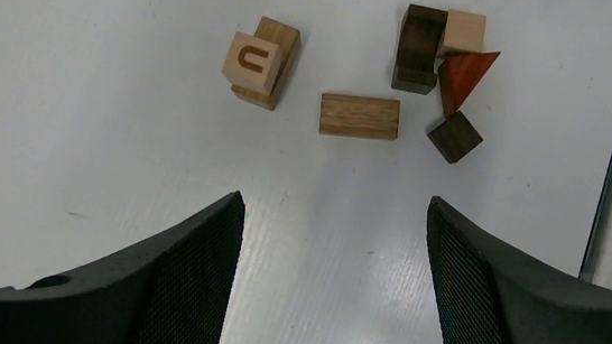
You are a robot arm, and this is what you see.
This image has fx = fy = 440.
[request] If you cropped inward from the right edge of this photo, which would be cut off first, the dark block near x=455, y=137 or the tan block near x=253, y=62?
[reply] the dark block
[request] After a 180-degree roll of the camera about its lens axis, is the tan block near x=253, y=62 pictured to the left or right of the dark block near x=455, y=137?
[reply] right
